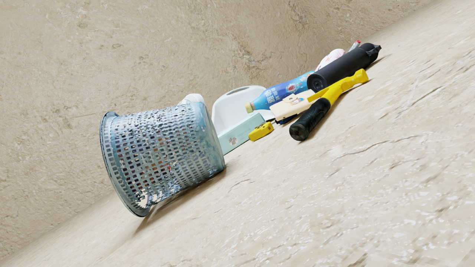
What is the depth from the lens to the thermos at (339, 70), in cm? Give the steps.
Edges: (307, 87), (380, 46)
Real size across the view ≈ 22.3 cm
Size in the image = √((380 − 307)² + (87 − 46)²) = 84 px
Focal length ≈ 340 px
Distance = focal length × real size ÷ size in the image = 340 × 22.3 ÷ 84 = 90.3 cm
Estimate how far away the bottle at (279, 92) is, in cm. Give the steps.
Edges: (245, 108), (314, 72)
Real size across the view ≈ 21.9 cm
Size in the image = √((314 − 245)² + (108 − 72)²) = 78 px
Distance = focal length × real size ÷ size in the image = 340 × 21.9 ÷ 78 = 95.5 cm
